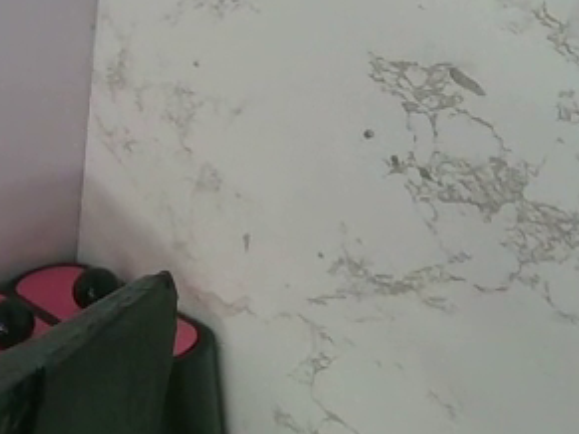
The surface at column 44, row 411 sits 97 mm from the camera.
The distance separating the surface at column 84, row 279 and the surface at column 44, row 411 is roughly 448 mm.
Measured from the camera, the surface at column 142, row 287 is 139 mm away.
